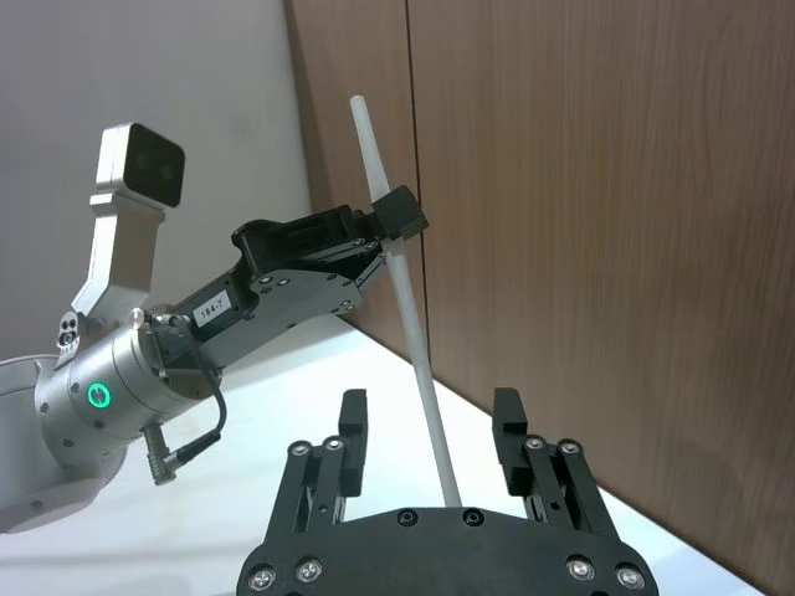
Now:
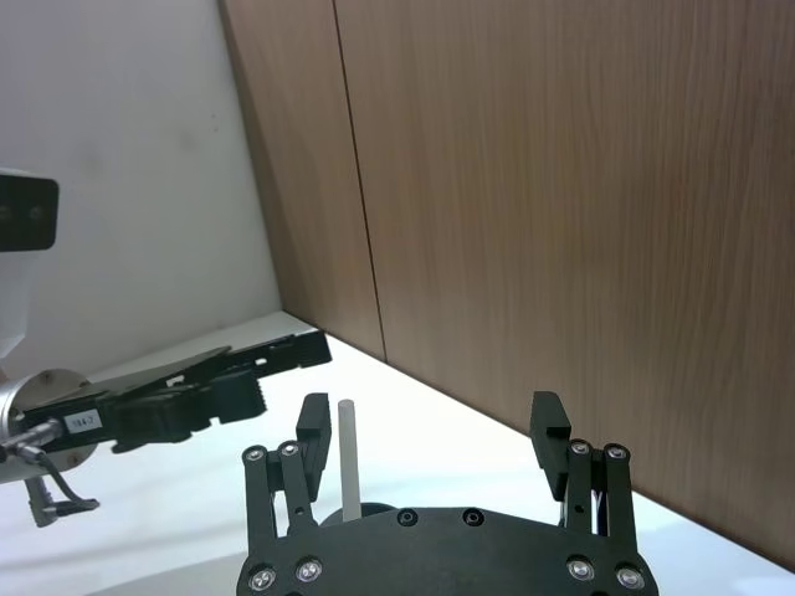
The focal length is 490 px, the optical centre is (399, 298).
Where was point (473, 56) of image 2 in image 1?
[560, 55]
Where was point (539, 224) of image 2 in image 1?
[621, 246]
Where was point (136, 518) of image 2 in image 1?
[166, 521]
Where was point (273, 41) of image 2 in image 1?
[336, 31]
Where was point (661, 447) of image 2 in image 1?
[747, 510]
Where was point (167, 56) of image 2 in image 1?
[227, 43]
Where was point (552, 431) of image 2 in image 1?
on the gripper
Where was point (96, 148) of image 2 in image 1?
hidden
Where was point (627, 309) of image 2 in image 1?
[721, 352]
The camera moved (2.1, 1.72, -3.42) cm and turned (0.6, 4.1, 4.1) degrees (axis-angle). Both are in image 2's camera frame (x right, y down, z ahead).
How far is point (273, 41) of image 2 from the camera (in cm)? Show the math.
In image 1: (336, 31)
Lens distortion: small
With the camera's turn undone = (336, 31) rotated by (-0.6, -4.1, -4.1) degrees = (281, 41)
Disparity in x = 281 − 273 = 8 px, too small to triangulate
Estimated depth ≈ 70.7 cm
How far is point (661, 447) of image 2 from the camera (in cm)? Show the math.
In image 1: (747, 510)
Lens distortion: small
With the camera's turn undone = (747, 510) rotated by (-0.6, -4.1, -4.1) degrees = (712, 483)
Disparity in x = 712 − 661 = 51 px
Pixels from centre = 712 − 399 = 313 px
Depth = (focal length × move right − pixels from centre × move ahead) / disparity = (490 × 2.1 − 313 × (-3.42)) / 51 = (1029 − (-1070.46)) / 51 = 2099.46 / 51 = 41.2 cm
